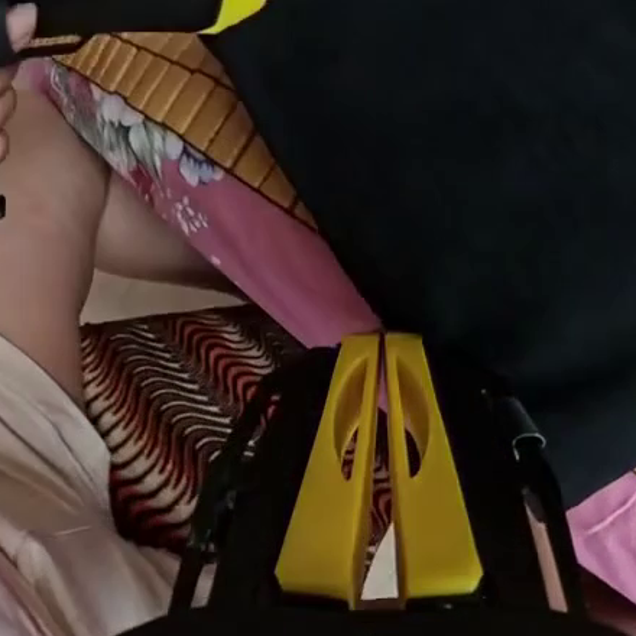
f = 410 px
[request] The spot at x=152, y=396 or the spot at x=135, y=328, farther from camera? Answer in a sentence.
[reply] I think the spot at x=135, y=328.
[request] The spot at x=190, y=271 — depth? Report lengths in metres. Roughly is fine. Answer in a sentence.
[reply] It's 0.59 meters away.
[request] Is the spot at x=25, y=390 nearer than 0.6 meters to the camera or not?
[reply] Yes
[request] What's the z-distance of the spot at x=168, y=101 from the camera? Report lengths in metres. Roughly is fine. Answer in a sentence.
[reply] It's 0.27 meters away.
